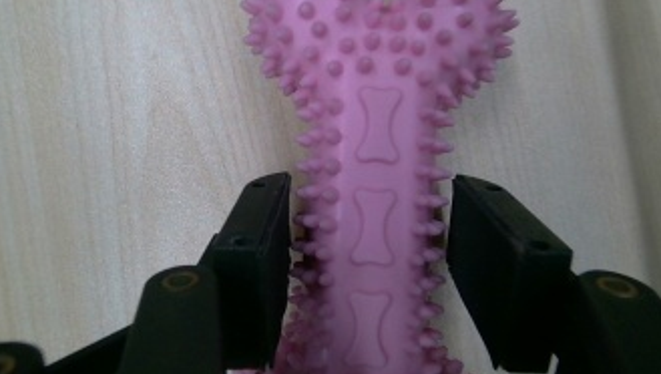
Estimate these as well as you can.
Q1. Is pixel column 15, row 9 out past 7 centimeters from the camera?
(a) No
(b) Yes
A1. b

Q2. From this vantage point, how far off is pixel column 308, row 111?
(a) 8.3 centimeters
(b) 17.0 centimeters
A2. a

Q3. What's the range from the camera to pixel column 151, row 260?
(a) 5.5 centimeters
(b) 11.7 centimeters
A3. b

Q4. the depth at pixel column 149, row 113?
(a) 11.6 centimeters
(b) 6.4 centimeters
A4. a

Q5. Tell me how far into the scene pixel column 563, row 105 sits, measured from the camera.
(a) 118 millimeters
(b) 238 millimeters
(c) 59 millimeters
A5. a

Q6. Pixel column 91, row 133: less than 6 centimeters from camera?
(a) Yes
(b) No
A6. b

